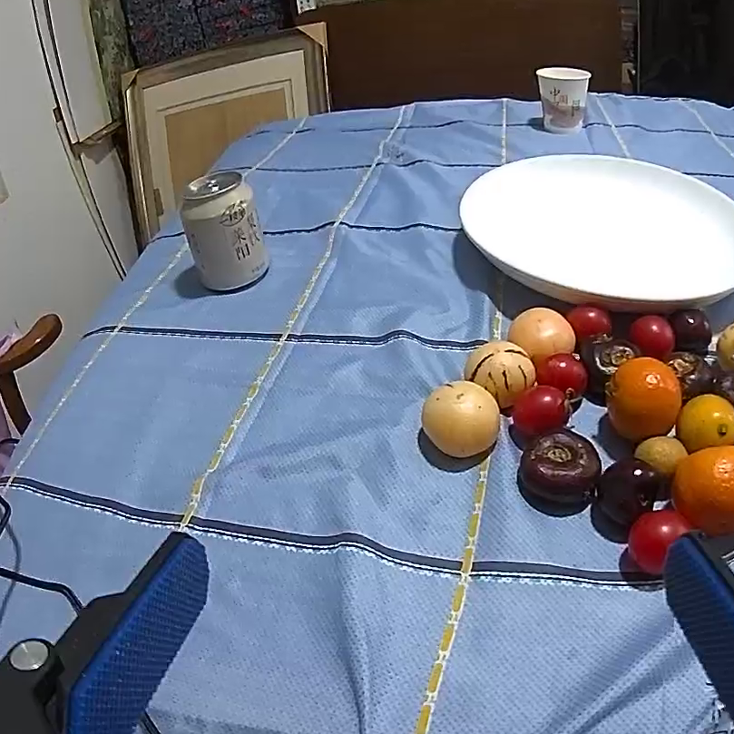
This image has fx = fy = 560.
Along the camera's viewing axis, the paper cup located at (561,85) is 63.8 cm out.
Along the camera's viewing axis, the pale yellow round fruit located at (460,413) is 29.3 cm out.
Along the camera's viewing axis, the white plate located at (616,233) is 46.0 cm out.
